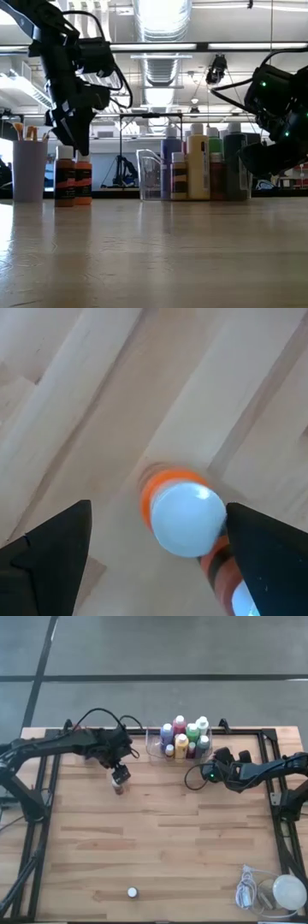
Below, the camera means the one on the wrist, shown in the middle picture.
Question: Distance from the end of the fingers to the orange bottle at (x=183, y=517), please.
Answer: 1.4 cm

